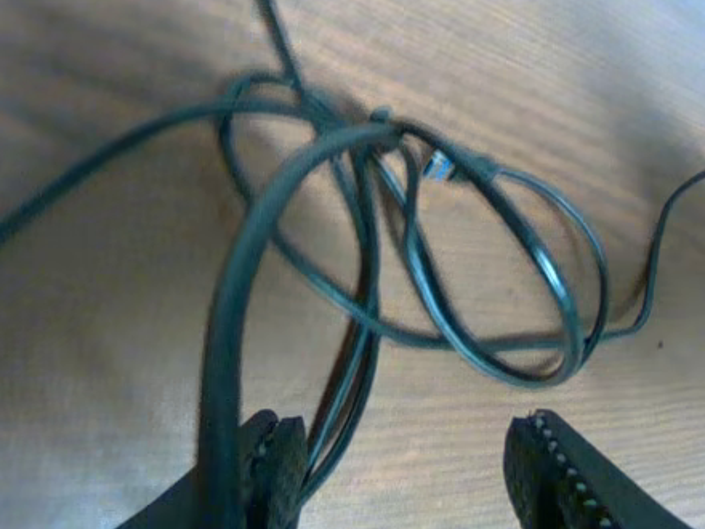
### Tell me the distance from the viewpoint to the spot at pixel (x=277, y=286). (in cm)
18.1 cm.

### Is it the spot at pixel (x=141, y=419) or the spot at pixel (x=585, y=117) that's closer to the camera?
The spot at pixel (x=141, y=419).

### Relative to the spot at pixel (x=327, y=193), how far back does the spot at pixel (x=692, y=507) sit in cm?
7.9 cm.

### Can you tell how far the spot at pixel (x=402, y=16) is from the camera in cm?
22.9 cm.

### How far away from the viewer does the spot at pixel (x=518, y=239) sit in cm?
23.7 cm.

